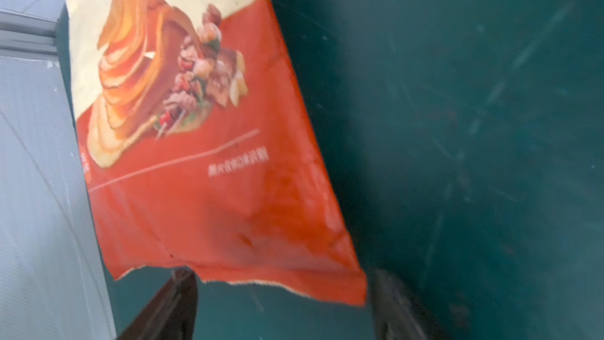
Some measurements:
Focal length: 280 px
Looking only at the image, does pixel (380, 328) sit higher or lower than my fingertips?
lower
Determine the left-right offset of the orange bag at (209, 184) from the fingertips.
left: 29 millimeters
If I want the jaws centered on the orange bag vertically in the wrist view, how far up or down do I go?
up: 22 millimeters
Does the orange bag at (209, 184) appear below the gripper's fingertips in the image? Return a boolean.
false
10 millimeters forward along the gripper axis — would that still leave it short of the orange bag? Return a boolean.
true
